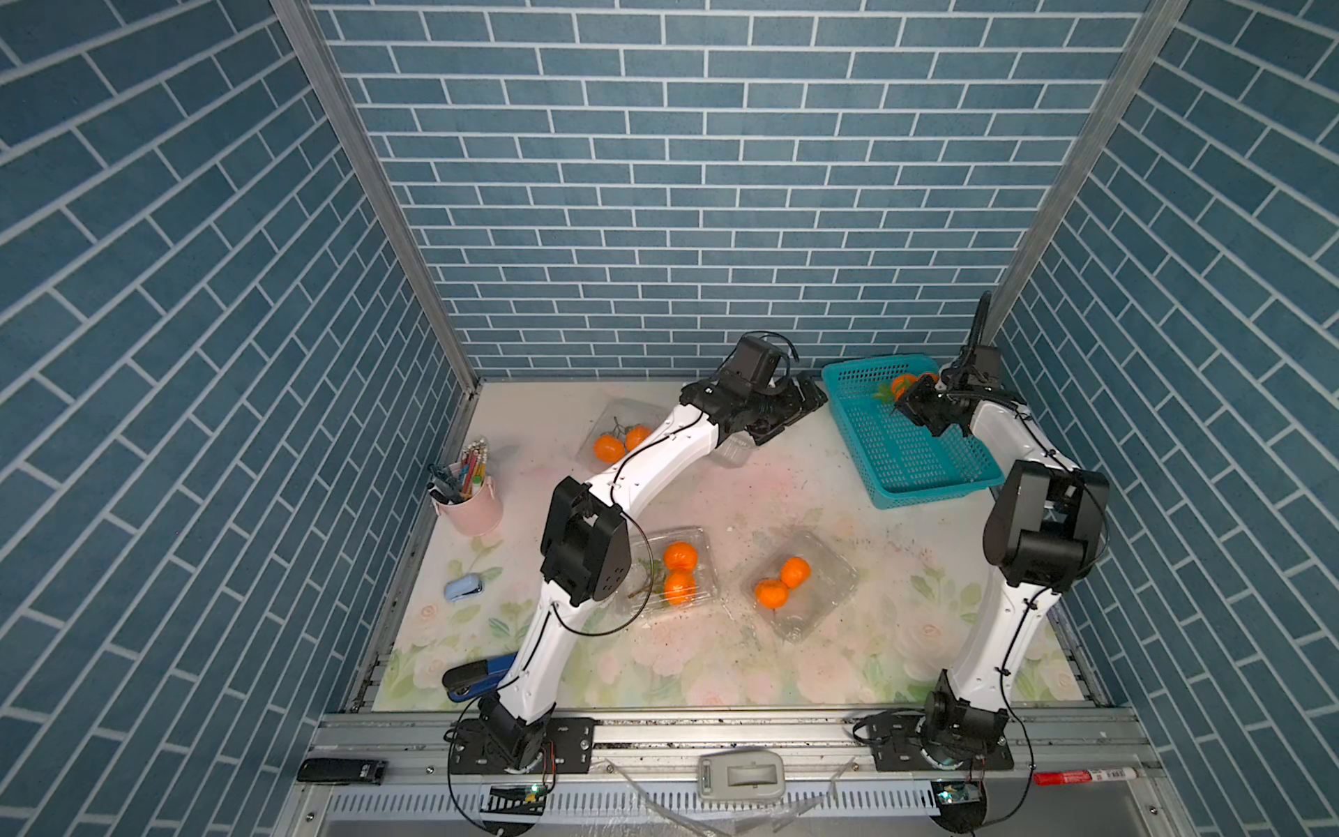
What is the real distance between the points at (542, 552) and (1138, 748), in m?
0.920
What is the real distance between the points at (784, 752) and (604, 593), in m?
0.409
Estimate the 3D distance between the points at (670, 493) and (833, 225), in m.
0.607
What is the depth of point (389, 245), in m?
0.958
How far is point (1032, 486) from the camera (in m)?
0.561
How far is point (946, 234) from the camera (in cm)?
98.4
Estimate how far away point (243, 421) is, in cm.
63.7
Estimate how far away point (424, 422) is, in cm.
108.6
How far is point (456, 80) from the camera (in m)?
0.786
